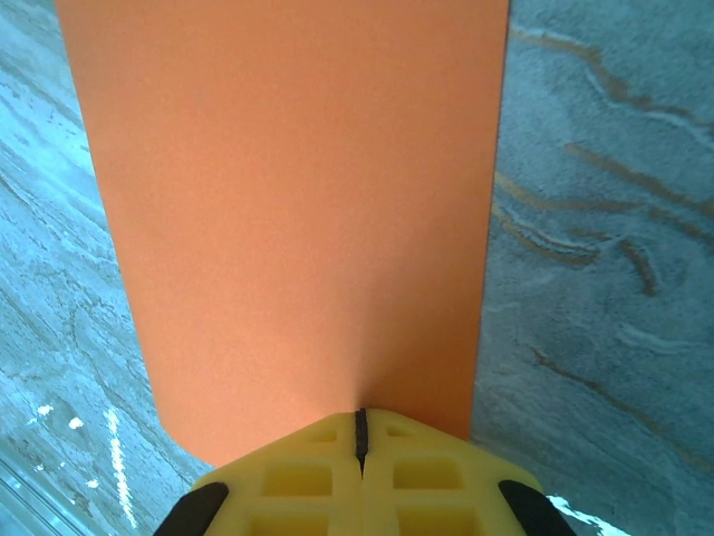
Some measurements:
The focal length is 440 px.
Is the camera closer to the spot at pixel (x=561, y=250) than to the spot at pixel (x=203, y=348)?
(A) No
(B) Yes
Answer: B
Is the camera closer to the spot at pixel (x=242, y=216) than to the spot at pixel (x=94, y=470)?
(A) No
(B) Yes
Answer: B
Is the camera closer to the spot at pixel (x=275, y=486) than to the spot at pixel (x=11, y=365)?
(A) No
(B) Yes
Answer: B
